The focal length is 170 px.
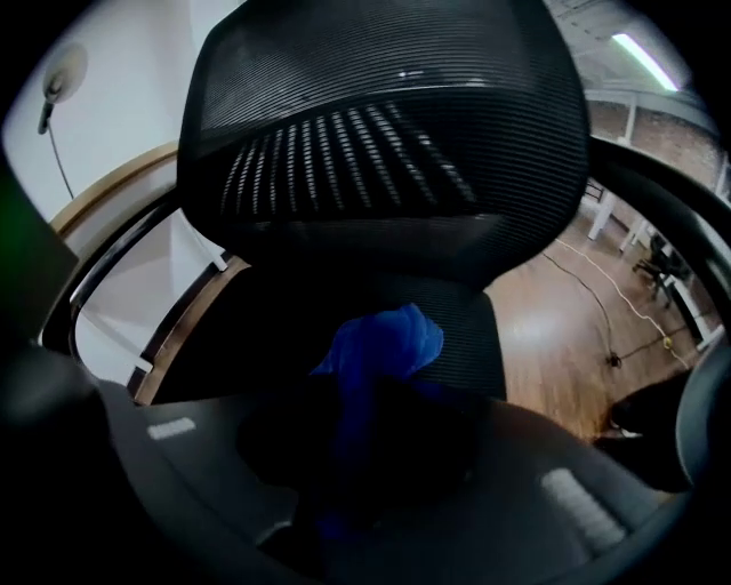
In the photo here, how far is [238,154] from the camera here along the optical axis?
0.151 m

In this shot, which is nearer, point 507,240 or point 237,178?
point 507,240

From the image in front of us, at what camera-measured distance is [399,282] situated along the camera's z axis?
0.803 feet

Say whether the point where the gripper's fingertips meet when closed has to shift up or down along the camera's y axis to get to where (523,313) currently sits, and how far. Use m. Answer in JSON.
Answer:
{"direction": "down", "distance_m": 0.069}

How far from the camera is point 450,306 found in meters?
0.207

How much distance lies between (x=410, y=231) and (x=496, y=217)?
81 millimetres

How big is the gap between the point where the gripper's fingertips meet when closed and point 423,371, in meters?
0.094

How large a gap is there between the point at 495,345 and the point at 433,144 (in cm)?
21.1

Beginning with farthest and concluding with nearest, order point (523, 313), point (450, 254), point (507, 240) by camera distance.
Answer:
1. point (523, 313)
2. point (450, 254)
3. point (507, 240)

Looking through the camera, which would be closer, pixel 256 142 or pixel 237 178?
pixel 256 142

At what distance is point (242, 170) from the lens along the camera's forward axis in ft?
0.534

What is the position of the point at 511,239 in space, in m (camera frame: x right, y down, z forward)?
(0.132, -0.044, 0.125)

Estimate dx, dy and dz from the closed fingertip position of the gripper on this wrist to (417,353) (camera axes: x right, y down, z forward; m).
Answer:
(0.046, -0.005, 0.013)

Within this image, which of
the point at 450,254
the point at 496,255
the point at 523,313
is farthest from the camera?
the point at 523,313

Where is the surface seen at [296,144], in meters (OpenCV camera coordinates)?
(-0.070, -0.149, 0.142)

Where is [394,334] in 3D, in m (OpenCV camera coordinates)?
(0.022, 0.033, 0.119)

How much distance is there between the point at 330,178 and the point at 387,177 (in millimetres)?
59

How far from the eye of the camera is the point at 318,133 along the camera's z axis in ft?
0.428

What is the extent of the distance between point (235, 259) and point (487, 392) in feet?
5.435

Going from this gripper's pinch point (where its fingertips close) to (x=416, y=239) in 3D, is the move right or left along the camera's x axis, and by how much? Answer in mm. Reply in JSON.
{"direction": "right", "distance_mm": 63}

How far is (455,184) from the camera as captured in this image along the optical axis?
0.116 m

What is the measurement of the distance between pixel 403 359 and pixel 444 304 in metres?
0.126

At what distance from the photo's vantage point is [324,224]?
0.645 feet

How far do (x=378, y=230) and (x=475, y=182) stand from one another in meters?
0.104

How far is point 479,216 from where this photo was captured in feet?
0.408

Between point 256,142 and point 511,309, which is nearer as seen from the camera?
point 256,142

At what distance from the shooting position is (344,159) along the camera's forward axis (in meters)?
0.140
